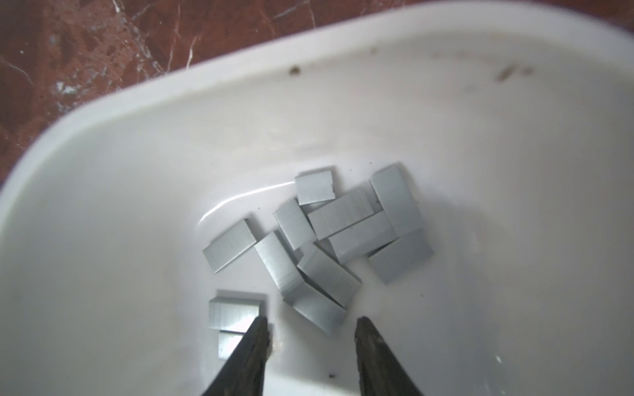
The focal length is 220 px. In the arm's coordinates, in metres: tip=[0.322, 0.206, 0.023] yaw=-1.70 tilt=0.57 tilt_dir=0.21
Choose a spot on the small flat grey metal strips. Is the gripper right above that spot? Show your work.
Small flat grey metal strips: pixel (343, 233)
Spot straight below the gripper: (310, 317)
Error right in the picture ≈ 0.015 m
Error up in the picture ≈ 0.036 m
Picture right, in the arm's axes = (cos(yaw), sin(yaw)) = (cos(-1.70), sin(-1.70)) = (-0.129, -0.992)
Picture up, in the arm's axes = (-sin(yaw), cos(yaw)) = (0.992, -0.129)
Move = error right × picture right + error up × picture up = 0.015 × (-0.129, -0.992) + 0.036 × (0.992, -0.129) = (0.034, -0.020) m
Goal = tip + move = (0.322, 0.206) + (0.034, -0.020) = (0.356, 0.186) m
Distance to move = √(0.034² + (-0.020)²) = 0.039 m
Lined up (within 0.02 m)? 0.039 ≥ 0.02, so no
